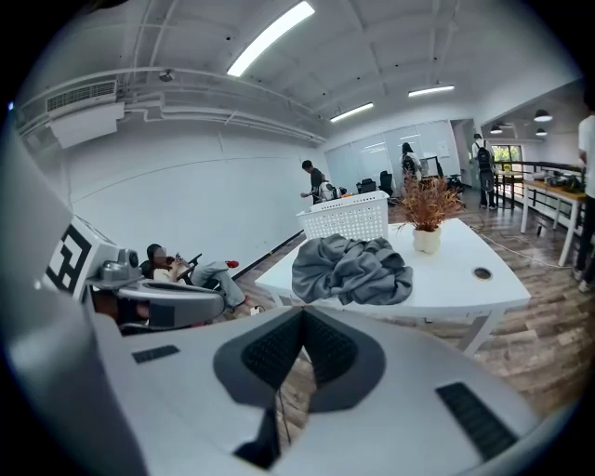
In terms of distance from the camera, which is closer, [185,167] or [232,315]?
[232,315]

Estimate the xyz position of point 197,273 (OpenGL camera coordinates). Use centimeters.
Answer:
(-116.7, -41.1, -134.8)

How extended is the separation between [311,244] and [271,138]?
3.936m

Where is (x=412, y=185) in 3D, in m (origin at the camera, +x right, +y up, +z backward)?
(0.354, 0.166, -0.363)

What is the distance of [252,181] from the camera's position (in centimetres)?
282.1

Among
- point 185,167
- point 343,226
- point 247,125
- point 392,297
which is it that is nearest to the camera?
point 392,297

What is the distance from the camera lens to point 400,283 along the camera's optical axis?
0.932 feet

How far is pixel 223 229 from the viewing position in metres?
2.351

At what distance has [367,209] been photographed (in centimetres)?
43.4

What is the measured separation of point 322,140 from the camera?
4.553 meters

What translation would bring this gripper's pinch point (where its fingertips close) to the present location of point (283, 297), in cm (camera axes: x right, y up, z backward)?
(-6.9, -20.3, -45.7)

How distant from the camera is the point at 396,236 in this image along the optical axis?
0.572 metres

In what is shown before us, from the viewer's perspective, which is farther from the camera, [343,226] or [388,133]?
[388,133]

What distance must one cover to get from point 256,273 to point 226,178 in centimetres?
192.1

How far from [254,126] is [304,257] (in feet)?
11.145

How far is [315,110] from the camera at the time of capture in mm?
3092

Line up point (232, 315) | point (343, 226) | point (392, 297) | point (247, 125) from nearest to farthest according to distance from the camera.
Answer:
point (392, 297), point (343, 226), point (232, 315), point (247, 125)

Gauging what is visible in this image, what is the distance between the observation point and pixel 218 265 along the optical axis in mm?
1512

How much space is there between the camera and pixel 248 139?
273.1cm

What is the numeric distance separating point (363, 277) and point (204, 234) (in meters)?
2.528

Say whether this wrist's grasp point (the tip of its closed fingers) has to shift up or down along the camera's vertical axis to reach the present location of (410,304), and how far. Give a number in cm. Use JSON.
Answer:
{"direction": "down", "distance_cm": 10.0}

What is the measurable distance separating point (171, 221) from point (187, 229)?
276 millimetres

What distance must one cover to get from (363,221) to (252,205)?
107.20 inches

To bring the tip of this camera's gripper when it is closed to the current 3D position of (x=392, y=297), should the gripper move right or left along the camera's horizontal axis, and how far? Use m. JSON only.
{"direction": "right", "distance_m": 0.211}

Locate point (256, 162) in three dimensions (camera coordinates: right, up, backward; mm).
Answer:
(-1023, 1717, -2898)

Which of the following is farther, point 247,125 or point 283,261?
point 247,125

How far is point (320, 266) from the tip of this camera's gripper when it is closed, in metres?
0.292
